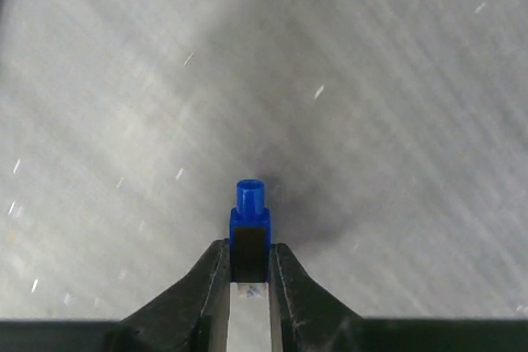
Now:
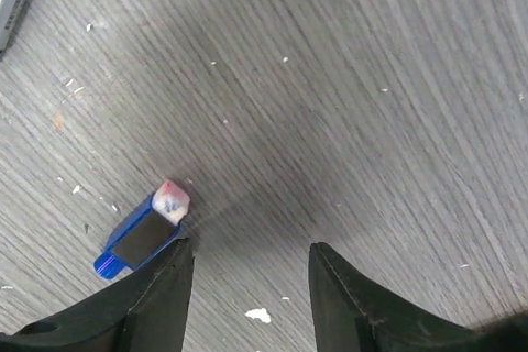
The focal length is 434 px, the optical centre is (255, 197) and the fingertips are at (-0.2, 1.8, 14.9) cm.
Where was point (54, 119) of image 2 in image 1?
[7, 234]
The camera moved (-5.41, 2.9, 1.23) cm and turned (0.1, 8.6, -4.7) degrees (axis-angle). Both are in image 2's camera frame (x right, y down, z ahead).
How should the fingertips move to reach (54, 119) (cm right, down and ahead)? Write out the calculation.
Match in image 1: (7, 234)
Lens distortion: small
Without the rotation = (7, 234) rotated by (-0.1, -8.6, 4.7) degrees = (-91, 213)
Parallax in x = -91 - 54 = -145 px
Pixels from centre = -91 - 255 = -346 px
Depth = (focal length × move right - pixels from centre × move ahead) / parallax = (434 × (-5.41) - (-346) × 1.23) / (-145) = (-2347.94 - (-425.58)) / (-145) = -1922.36 / (-145) = 13.3 cm
Right of the camera = (x - centre x) × depth / focal length = (54 - 255) × 13.3 / 434 = -6.2 cm
Down from the camera = (y - centre y) × depth / focal length = (119 - 197) × 13.3 / 434 = -2.4 cm
From the fingertips = (right, down, depth) - fingertips = (-6.2, -2.4, 13.3) - (-0.2, 1.8, 14.9) = (-6.0, -4.2, -1.6) cm
If I closed now, would that point be between the fingertips? no
